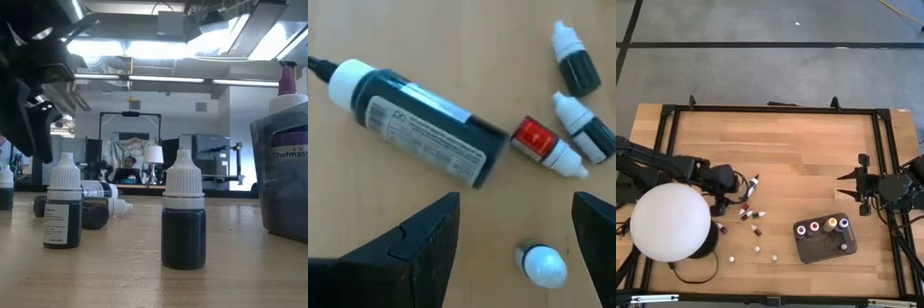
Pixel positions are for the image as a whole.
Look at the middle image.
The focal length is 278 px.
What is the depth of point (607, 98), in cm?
18.0
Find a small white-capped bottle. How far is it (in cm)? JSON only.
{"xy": [543, 265], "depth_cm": 14.3}
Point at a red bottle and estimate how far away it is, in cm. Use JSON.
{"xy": [544, 143], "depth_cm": 15.6}
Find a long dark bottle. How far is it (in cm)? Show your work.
Position in the image: (412, 120)
Endpoints: (385, 139), (415, 83)
Size in pixels = sqrt((415 - 385)**2 + (139 - 83)**2) = 64 px
Real size ~ 3.3 cm
Distance = focal length * real size / size in pixels = 278 * 3.3 / 64 = 14.3 cm
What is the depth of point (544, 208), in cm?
16.4
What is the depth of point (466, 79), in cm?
17.5
